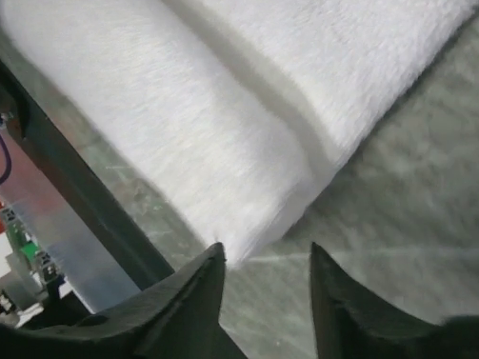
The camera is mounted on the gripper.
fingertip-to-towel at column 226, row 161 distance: 40 mm
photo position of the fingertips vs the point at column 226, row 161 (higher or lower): lower
